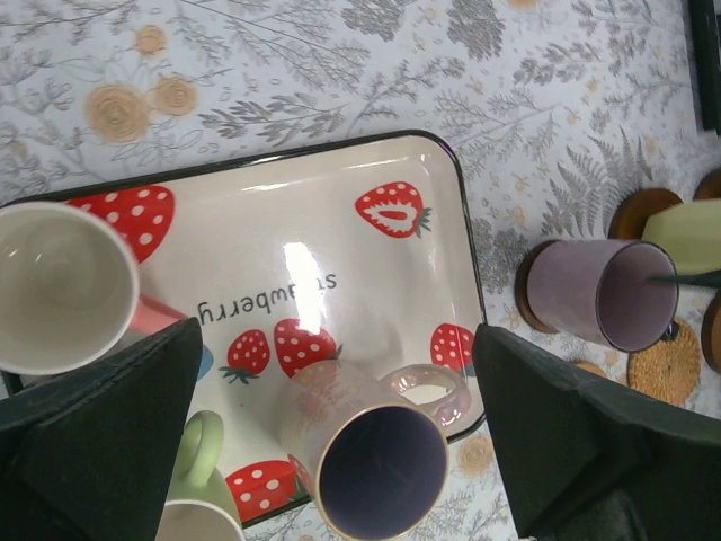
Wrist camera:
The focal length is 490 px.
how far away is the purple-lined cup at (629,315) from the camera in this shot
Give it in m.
Around 0.413 metres.
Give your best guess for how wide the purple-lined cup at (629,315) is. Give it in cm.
Around 8.3 centimetres.
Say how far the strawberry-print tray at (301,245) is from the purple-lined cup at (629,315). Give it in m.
Around 0.286 metres.
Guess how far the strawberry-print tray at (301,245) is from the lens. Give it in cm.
Around 37.5 centimetres.
